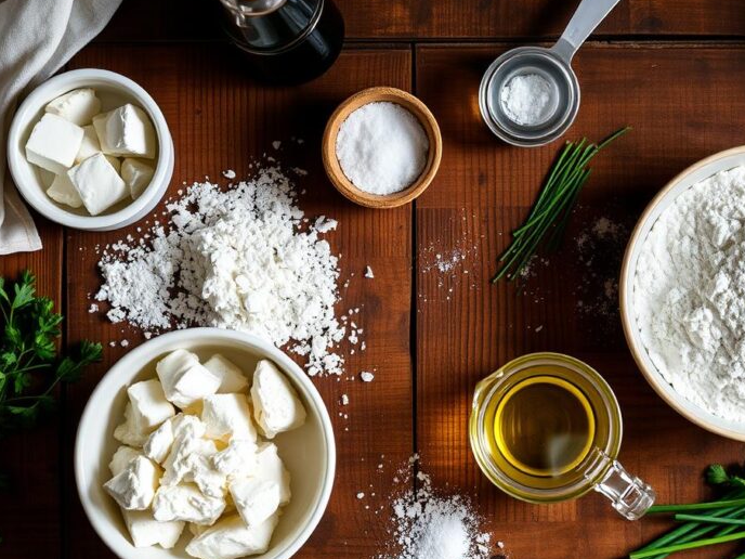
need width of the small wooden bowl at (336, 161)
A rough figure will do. Approximately 7 centimetres.
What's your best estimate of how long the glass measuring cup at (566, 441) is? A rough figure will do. I make the glass measuring cup at (566, 441) about 13 centimetres.
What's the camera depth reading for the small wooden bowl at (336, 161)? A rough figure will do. Looks like 67 centimetres.
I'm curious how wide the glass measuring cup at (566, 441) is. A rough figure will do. Close to 9 centimetres.
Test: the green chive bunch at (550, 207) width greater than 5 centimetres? No
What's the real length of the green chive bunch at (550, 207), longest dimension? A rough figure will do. I'd guess 13 centimetres.
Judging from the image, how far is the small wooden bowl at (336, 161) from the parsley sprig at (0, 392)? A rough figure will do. It comes to 25 centimetres.
